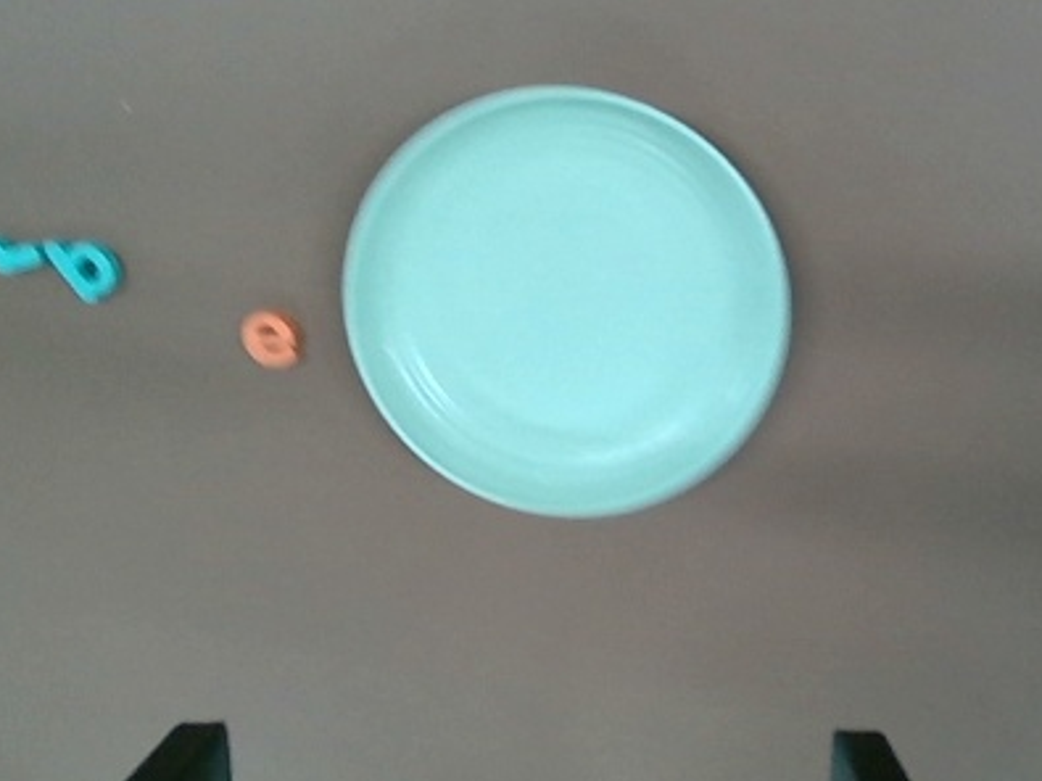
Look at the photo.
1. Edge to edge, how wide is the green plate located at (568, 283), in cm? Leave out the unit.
19.9
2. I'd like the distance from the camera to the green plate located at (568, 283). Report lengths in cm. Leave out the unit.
47.3
